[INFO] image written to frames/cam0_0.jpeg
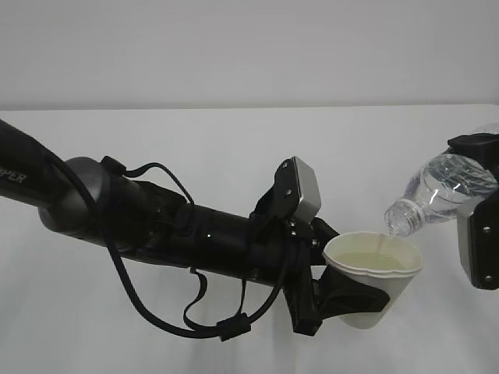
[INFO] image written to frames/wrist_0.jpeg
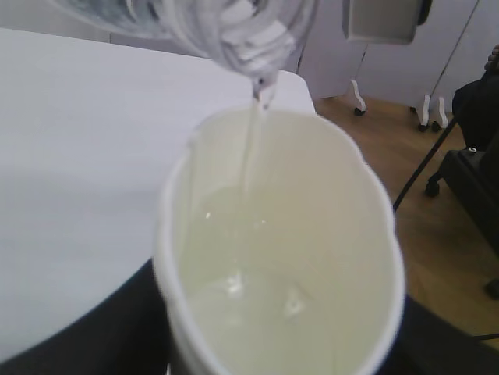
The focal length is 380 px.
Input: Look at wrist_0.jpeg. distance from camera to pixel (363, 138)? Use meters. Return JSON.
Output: {"result_m": 1.71}
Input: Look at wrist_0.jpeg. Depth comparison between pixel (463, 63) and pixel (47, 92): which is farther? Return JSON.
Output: {"result": "pixel (463, 63)"}
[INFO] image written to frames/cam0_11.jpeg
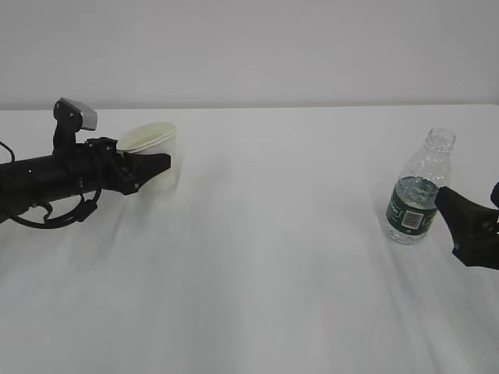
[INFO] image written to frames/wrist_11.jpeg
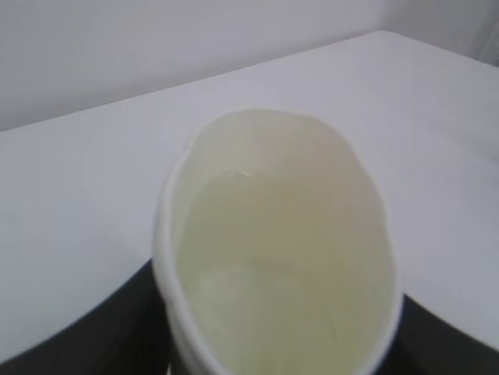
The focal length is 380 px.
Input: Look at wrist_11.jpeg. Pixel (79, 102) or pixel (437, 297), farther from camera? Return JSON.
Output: {"result": "pixel (79, 102)"}
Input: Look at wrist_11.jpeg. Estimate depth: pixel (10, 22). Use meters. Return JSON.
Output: {"result_m": 0.27}
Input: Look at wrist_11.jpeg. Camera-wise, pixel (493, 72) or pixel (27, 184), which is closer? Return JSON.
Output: {"result": "pixel (27, 184)"}
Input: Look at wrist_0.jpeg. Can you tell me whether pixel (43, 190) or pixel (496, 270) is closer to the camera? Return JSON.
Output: {"result": "pixel (43, 190)"}
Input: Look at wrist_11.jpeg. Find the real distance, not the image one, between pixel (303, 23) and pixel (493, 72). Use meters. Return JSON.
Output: {"result_m": 0.31}
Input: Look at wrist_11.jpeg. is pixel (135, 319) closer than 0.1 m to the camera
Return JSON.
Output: {"result": true}
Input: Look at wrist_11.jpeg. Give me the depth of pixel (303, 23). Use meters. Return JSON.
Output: {"result_m": 0.52}
